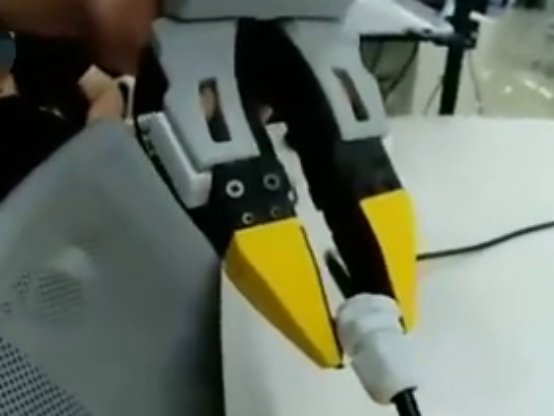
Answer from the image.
If you measured straight from the gland at pixel [370, 348] to the surface at [254, 277] with a ruler, what would you get? (Unit: cm)
=> 4.1 cm.
quick check: the gland at pixel [370, 348] or the surface at [160, 154] closer to cam?
=> The gland at pixel [370, 348].
Estimate the real-world distance between the surface at [421, 240] and the surface at [160, 154]. (Unit: cm)
=> 31.1 cm.
Quick one: the surface at [397, 122] or the surface at [421, 240], which is farther out from the camera?
=> The surface at [397, 122].
